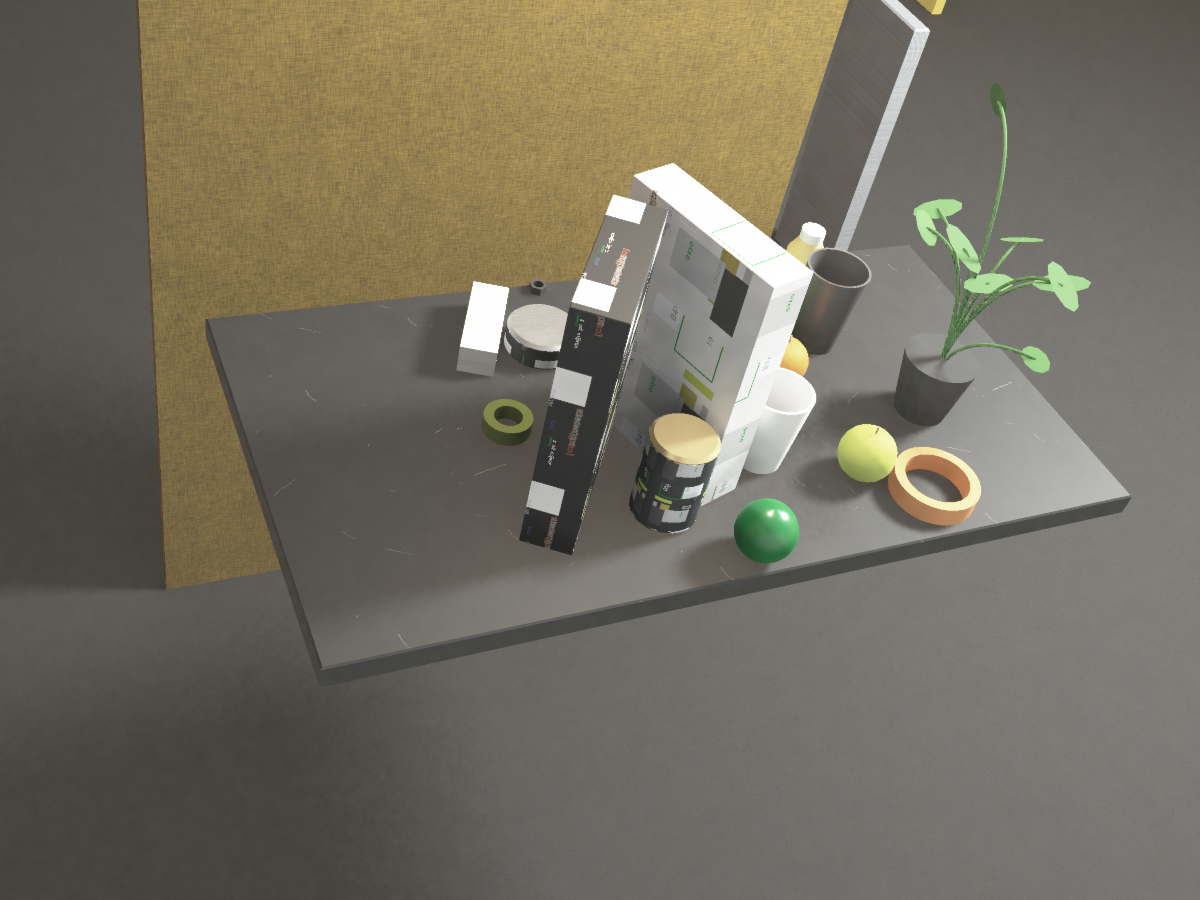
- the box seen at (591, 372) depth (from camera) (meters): 1.2
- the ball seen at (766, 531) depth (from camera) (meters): 1.4
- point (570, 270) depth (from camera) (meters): 2.1
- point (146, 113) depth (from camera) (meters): 1.7
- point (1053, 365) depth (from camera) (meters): 3.2
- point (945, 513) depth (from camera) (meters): 1.5
